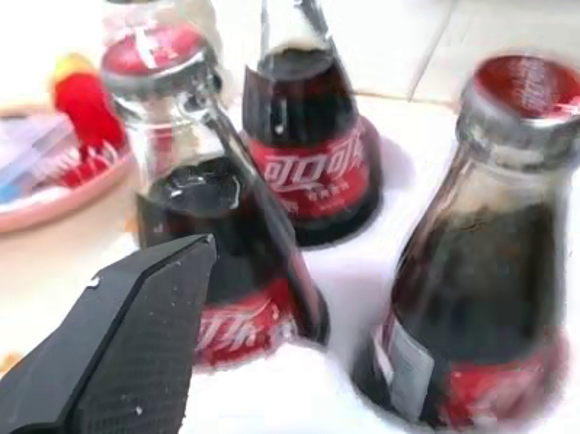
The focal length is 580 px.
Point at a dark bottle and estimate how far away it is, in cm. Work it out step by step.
Pixel: (204, 186)
Edges: (123, 38), (270, 349)
Apparent size = √((270 - 123)² + (349 - 38)²) = 344 px
Actual size ≈ 10.2 cm
Distance from the camera = focal length × actual size / apparent size = 580 × 10.2 / 344 = 17.2 cm
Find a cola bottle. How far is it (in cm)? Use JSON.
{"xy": [465, 353], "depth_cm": 15.2}
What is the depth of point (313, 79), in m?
0.228
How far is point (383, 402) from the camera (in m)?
0.175
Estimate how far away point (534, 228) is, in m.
0.138
